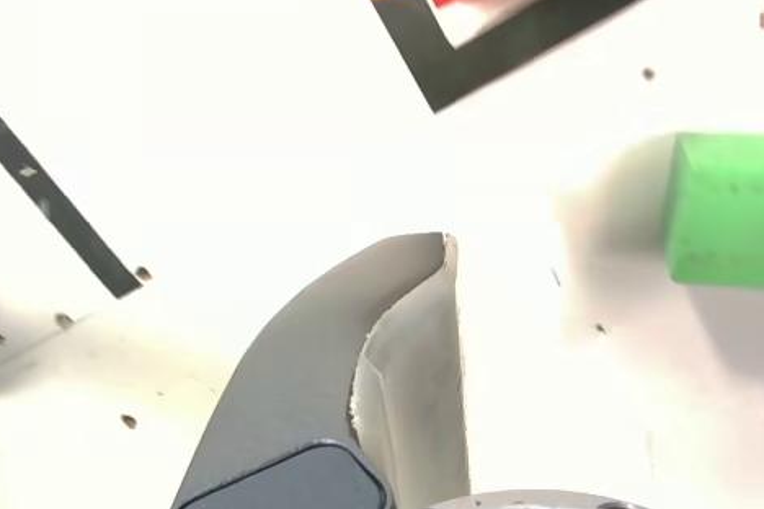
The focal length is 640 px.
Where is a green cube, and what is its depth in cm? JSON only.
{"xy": [746, 194], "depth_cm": 18.7}
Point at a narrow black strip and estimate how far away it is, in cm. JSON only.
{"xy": [80, 242], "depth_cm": 30.0}
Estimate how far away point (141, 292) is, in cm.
30.8
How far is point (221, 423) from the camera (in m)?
0.079
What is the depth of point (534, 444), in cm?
30.4
